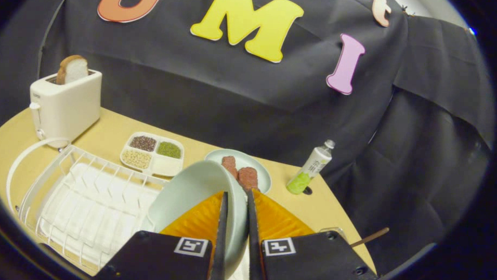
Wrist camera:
(1) Quick one: the table seen at (115, 133) nearer the lens than pixel (172, 231)? Write 1 for yes and 0 for no.
Solution: 0
(2) Depth reading at pixel (357, 66)? (in cm)
Solution: It's roughly 61.2 centimeters from the lens.
(3) Give the depth of pixel (224, 0) relative to the camera. (in cm)
Solution: Depth: 40.9 centimeters.
(4) 120 centimeters — is pixel (344, 28) closer than that to the camera? Write 1 for yes and 0 for no.
Solution: 1
(5) Compute the depth of pixel (299, 83) in camera coordinates. (in cm)
Solution: The camera is 62.5 centimeters from pixel (299, 83).
(6) How far is pixel (337, 222) from me, looking through this camera? (in cm)
Solution: Its depth is about 43.9 centimeters.
(7) Pixel (116, 230) — depth? (in cm)
Solution: It's 19.7 centimeters away.
